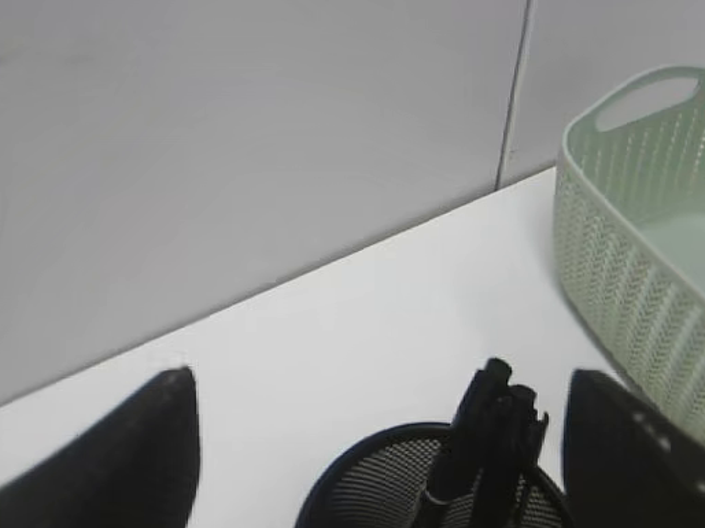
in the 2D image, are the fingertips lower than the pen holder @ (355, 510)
No.
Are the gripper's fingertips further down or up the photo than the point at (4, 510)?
In the photo, the gripper's fingertips appear further up.
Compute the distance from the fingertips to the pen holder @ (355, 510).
Distance from the fingertips to the pen holder: 4 in.
